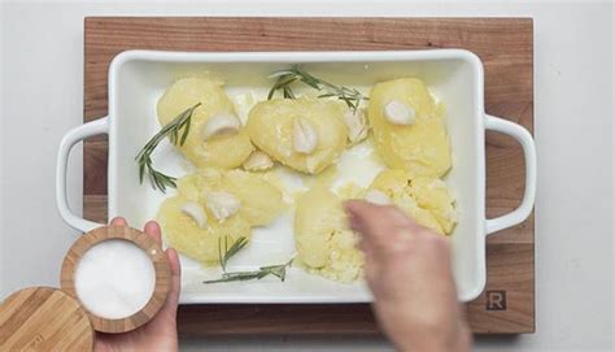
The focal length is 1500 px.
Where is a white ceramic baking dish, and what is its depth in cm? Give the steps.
Position in the image: (278, 237)
Endpoints: (60, 147), (535, 166)
Apparent span = √((535 - 60)² + (166 - 147)²) = 475 px
Actual span ≈ 39.8 cm
Distance from the camera = focal length · actual span / apparent span = 1500 · 39.8 / 475 = 125.7 cm
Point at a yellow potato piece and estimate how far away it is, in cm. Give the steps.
Position in the image: (239, 187)
Endpoints: (180, 178), (284, 207)
Apparent span = √((284 - 180)² + (207 - 178)²) = 108 px
Actual span ≈ 9.1 cm
Distance from the camera = focal length · actual span / apparent span = 1500 · 9.1 / 108 = 126.4 cm
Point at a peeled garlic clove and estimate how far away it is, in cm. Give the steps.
Position in the image: (304, 137)
Endpoints: (301, 117), (306, 153)
Apparent span = √((306 - 301)² + (153 - 117)²) = 36 px
Actual span ≈ 3.1 cm
Distance from the camera = focal length · actual span / apparent span = 1500 · 3.1 / 36 = 129.2 cm
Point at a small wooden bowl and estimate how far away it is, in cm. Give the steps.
Position in the image: (144, 246)
Endpoints: (78, 239), (160, 308)
Apparent span = √((160 - 78)² + (308 - 239)²) = 107 px
Actual span ≈ 8.4 cm
Distance from the camera = focal length · actual span / apparent span = 1500 · 8.4 / 107 = 117.8 cm
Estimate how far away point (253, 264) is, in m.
1.291
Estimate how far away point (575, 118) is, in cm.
133.5
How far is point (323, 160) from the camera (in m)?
1.268
